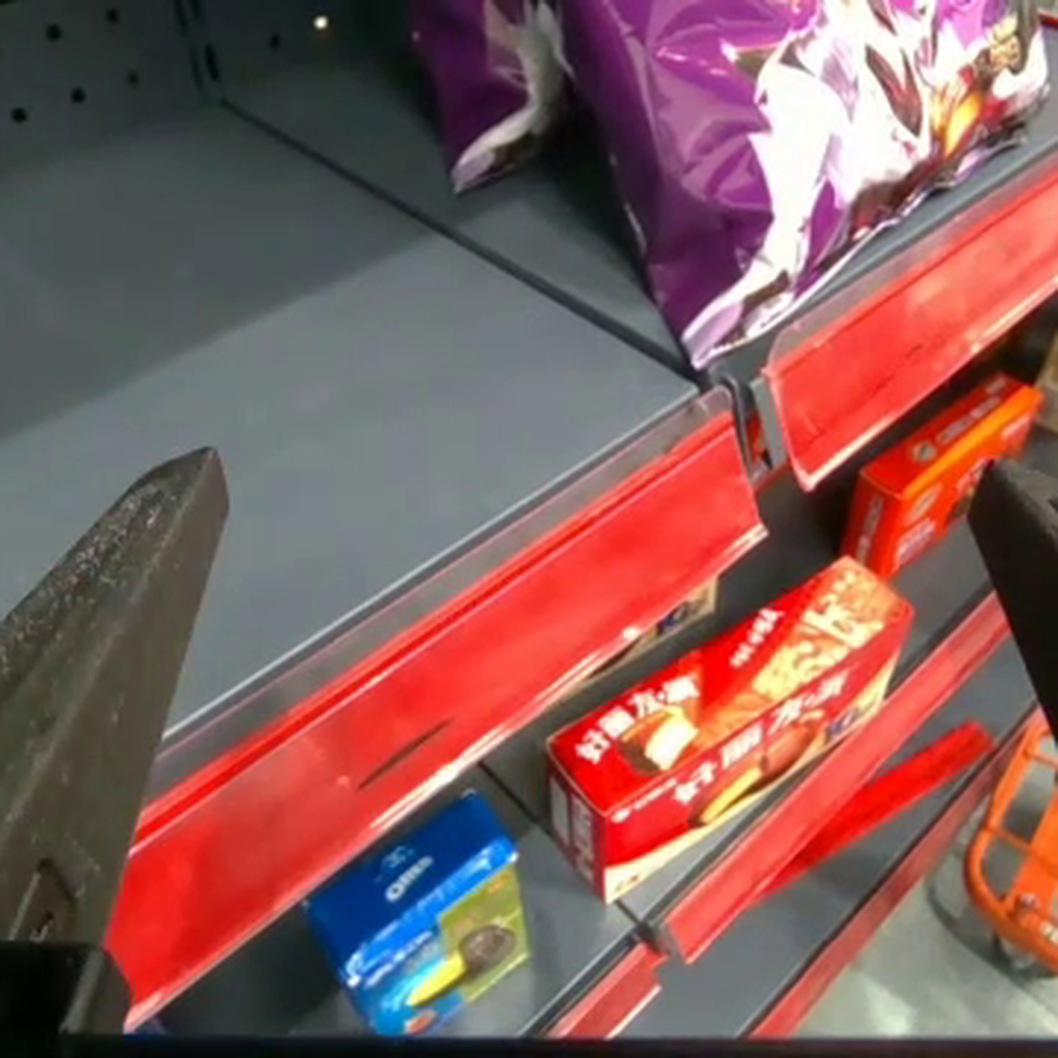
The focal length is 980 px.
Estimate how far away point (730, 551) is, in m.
0.280
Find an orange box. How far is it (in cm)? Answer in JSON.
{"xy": [918, 483], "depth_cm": 69.6}
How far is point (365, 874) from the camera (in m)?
0.477
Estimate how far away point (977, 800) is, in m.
1.058
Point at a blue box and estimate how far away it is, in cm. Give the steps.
Position in the image: (415, 915)
Opposite edges: (342, 978), (514, 870)
Apparent size = sqrt((514 - 342)^2 + (978 - 870)^2) = 203 px
Actual size: about 9.5 cm
Depth = focal length * actual size / apparent size = 980 * 9.5 / 203 = 45.9 cm
